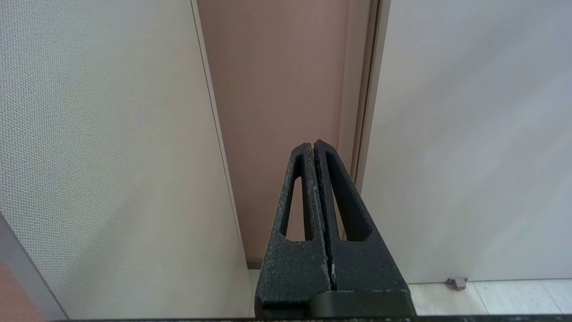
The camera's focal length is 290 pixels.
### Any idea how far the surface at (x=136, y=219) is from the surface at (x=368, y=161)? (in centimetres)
About 49.3 cm

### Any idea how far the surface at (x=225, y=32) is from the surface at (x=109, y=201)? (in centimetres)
About 42.6 cm

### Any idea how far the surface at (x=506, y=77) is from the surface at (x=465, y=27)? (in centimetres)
About 12.6 cm

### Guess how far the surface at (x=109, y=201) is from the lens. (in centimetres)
About 24.8 cm

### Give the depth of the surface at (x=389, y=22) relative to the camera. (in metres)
About 0.487 m

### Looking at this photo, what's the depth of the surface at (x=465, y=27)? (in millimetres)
About 479 mm

